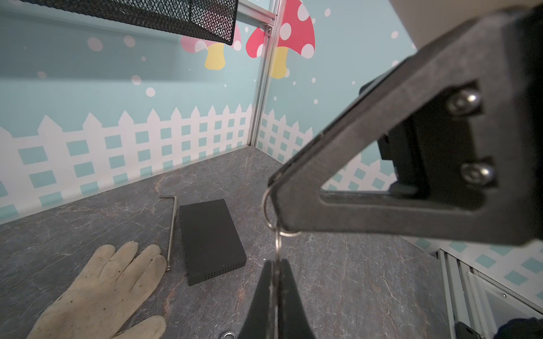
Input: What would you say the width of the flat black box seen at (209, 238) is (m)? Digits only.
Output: 0.100
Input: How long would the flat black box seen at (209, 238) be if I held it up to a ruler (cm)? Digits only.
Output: 15.5
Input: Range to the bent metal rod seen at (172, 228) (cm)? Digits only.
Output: 38.9
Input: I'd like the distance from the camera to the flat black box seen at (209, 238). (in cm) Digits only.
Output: 36.9
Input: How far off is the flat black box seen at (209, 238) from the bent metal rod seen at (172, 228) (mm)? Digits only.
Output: 87
